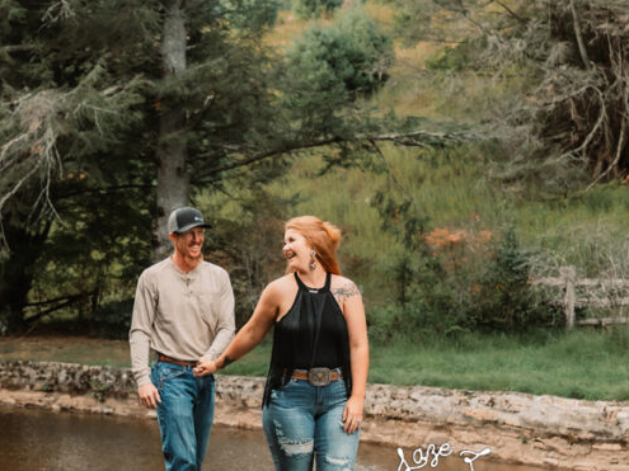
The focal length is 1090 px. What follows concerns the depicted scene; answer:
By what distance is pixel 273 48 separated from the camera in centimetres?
2212

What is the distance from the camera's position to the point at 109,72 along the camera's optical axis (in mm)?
20160

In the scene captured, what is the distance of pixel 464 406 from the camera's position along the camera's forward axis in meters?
14.2

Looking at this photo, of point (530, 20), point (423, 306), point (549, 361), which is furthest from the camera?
point (530, 20)

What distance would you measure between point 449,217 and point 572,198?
410cm

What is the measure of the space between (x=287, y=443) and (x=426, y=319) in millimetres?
15030

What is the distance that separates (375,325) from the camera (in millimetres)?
20187

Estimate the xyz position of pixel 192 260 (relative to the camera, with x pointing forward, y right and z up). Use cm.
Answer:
(553, -62, -13)

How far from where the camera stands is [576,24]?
2950 centimetres

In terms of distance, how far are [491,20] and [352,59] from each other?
958 cm

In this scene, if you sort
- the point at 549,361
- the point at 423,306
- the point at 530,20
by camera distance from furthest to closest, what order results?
the point at 530,20, the point at 423,306, the point at 549,361

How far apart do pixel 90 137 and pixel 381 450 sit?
24.1ft

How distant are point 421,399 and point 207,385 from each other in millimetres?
9466

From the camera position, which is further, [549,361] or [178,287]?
[549,361]

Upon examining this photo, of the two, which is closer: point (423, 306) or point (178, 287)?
point (178, 287)

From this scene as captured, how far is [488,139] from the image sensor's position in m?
20.5

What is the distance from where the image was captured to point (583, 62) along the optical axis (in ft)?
99.6

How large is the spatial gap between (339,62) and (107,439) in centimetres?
2639

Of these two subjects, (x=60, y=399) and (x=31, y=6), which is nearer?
(x=60, y=399)

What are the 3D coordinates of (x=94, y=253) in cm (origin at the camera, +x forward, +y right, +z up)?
(2606, -531, -43)

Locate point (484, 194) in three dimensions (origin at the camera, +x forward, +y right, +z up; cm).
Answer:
(2924, 451, 106)

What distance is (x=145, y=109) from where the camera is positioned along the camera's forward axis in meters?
20.4

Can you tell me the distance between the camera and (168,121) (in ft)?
66.4
